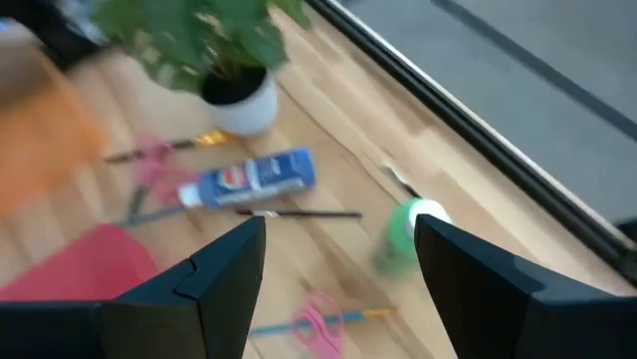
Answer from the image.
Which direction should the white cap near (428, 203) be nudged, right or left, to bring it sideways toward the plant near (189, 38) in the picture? Left.
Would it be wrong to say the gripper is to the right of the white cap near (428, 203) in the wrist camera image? Yes.
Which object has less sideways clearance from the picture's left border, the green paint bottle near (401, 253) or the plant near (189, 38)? The plant.
